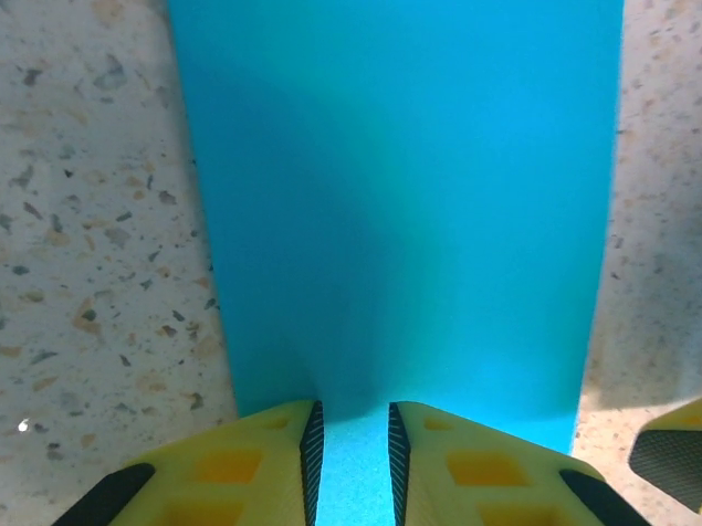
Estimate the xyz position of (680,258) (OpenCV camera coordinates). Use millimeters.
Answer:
(107, -2, 139)

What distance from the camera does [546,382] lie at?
0.409ft

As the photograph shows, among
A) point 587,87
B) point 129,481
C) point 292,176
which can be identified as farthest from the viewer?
point 587,87

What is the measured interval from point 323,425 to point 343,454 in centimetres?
1.2

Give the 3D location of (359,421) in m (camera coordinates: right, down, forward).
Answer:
(0.002, 0.037, 0.100)

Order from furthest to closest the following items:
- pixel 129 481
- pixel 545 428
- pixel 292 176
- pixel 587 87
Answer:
pixel 545 428
pixel 587 87
pixel 292 176
pixel 129 481

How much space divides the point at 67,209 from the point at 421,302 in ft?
0.232

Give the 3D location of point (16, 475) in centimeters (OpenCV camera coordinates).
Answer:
(-5.7, 3.6, 7.3)

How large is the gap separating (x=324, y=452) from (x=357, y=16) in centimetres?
9.1

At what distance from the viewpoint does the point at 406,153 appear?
88mm

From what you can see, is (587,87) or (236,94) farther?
(587,87)

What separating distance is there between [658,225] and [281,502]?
0.436 ft

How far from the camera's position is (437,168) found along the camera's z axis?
92mm

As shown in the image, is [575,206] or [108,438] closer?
[108,438]

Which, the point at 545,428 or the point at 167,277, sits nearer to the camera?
the point at 167,277

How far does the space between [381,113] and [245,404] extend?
0.210ft

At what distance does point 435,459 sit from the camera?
0.065m

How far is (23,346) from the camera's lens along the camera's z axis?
0.225 ft

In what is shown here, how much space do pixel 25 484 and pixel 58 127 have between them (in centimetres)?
6.1

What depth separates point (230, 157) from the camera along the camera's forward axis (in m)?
0.074

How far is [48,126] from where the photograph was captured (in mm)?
62

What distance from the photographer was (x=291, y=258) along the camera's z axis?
8.3cm

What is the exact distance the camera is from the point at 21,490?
74mm
